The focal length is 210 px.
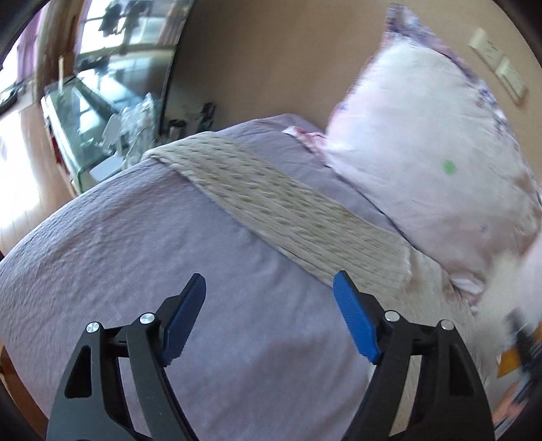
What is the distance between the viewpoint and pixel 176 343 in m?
0.07

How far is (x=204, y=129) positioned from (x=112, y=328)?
0.60 meters

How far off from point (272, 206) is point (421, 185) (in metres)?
0.22

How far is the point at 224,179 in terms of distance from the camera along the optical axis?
0.666ft

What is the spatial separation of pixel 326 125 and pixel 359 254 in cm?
33.6

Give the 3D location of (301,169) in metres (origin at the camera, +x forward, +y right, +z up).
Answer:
(0.270, 0.045, 0.071)

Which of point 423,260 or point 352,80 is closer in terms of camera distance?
point 423,260

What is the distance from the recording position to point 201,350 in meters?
0.11

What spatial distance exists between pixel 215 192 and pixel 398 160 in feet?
0.82

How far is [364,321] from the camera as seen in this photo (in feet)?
0.23

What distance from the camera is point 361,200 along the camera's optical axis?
0.929 ft

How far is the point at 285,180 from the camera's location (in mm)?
239

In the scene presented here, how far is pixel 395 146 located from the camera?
0.24 metres

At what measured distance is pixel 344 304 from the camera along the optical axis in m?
0.09

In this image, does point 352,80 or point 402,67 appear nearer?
point 402,67

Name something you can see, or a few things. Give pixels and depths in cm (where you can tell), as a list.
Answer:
- glass-topped stand (88, 112)
- lilac bedsheet (135, 257): 12.7 cm

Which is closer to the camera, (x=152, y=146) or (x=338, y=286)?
(x=338, y=286)

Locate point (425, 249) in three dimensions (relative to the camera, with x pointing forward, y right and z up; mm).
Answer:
(266, 257, -44)
